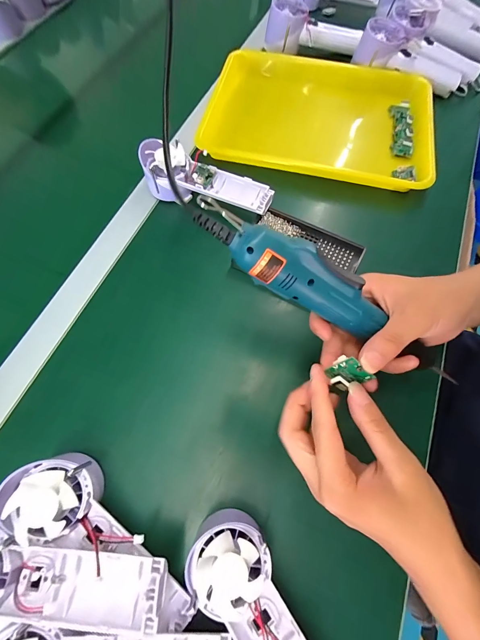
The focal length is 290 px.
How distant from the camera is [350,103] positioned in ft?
1.667

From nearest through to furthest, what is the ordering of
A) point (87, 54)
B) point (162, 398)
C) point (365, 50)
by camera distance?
1. point (162, 398)
2. point (365, 50)
3. point (87, 54)

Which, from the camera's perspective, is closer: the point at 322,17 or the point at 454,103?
the point at 454,103

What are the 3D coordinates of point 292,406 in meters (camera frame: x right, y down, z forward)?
(0.043, 0.071, 0.236)

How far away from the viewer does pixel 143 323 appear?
37.0 cm

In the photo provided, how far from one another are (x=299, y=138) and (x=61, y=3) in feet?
1.751

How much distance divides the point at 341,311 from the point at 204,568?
0.215m

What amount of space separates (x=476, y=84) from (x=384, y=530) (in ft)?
2.261

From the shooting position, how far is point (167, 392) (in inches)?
13.99

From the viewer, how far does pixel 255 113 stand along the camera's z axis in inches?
22.27

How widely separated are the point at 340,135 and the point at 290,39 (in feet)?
0.581

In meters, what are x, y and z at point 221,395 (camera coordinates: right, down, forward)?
(-0.023, 0.095, 0.361)

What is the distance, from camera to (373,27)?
0.450 metres

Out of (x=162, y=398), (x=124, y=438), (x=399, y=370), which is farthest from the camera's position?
(x=162, y=398)

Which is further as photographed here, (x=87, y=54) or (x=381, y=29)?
(x=87, y=54)

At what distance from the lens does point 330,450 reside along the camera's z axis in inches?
7.76

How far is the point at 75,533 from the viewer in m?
0.236

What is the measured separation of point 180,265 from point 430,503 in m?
0.332

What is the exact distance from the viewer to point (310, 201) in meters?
0.435

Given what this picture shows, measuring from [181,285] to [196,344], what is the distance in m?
0.080

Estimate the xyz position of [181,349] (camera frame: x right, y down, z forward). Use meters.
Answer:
(-0.076, 0.039, 0.376)

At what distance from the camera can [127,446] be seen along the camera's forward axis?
0.308 m

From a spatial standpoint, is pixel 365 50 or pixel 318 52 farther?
pixel 318 52
